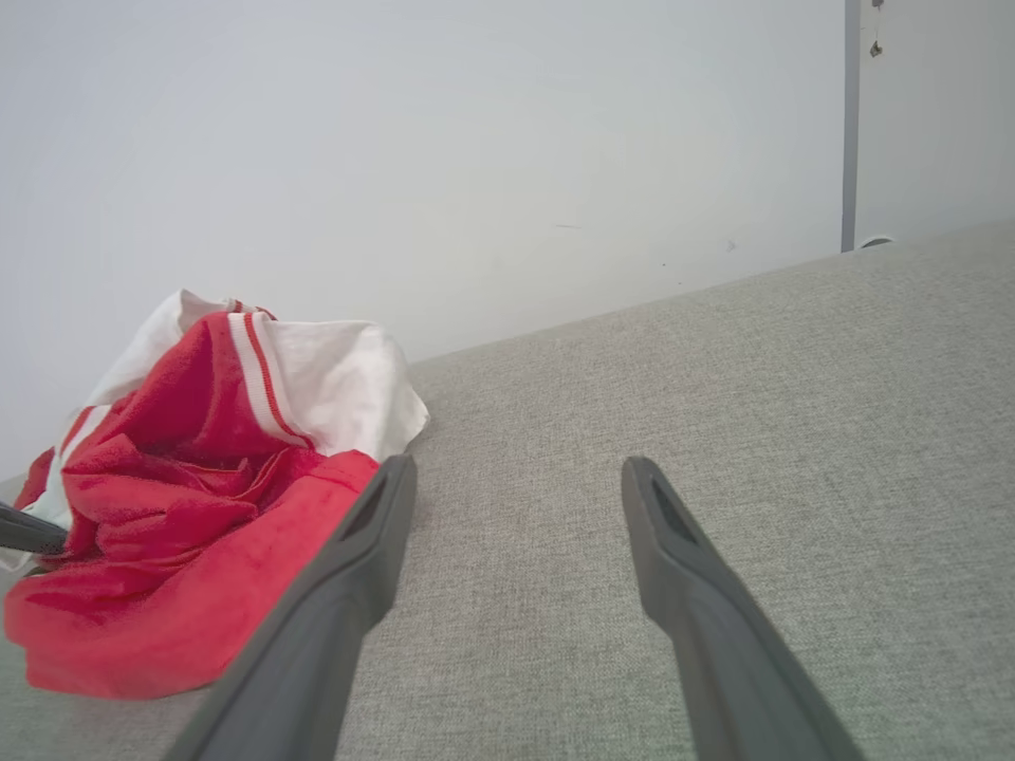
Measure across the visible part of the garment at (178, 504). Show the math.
True size ≈ 18.7 cm
Endpoints: (31, 684), (328, 323)
Size in the image = √((328 − 31)² + (684 − 323)²) = 467 px
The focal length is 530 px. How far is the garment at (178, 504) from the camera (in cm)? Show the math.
Distance = focal length × true size / size in the image = 530 × 18.7 / 467 = 21.2 cm
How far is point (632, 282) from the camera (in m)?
0.529
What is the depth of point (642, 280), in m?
0.528
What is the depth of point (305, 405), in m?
0.245
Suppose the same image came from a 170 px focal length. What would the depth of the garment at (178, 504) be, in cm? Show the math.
Distance = focal length × true size / size in the image = 170 × 18.7 / 467 = 6.8 cm
